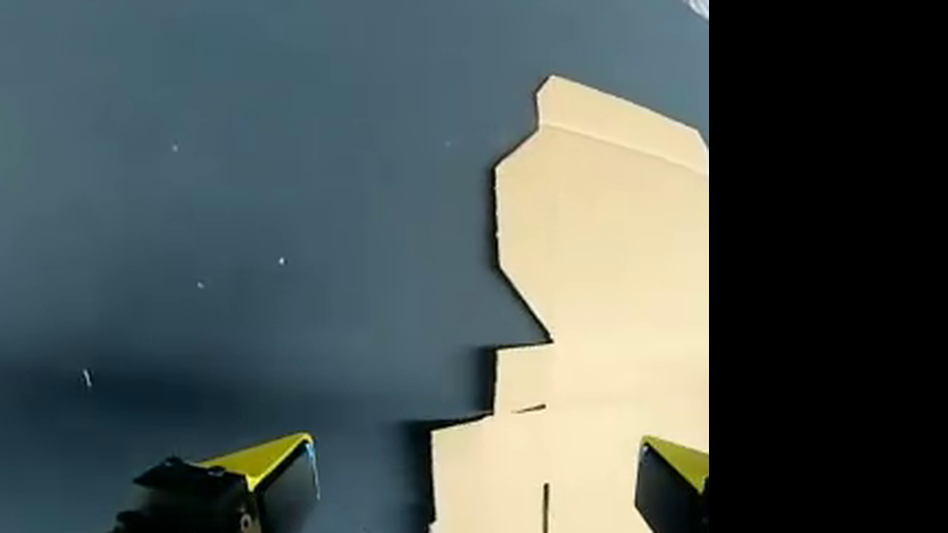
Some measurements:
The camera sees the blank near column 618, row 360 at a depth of 25.1 cm.
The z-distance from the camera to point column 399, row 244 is 23.2 cm.
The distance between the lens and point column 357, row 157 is 23.5 cm.
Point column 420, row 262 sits 23.3 cm from the camera.
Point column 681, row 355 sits 26.5 cm from the camera.
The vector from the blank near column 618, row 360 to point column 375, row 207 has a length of 17.9 cm.
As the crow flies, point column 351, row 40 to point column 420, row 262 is 13.5 cm.
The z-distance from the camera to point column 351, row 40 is 24.5 cm.
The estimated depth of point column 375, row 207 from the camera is 23.3 cm.
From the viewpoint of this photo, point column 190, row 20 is 22.5 cm away.
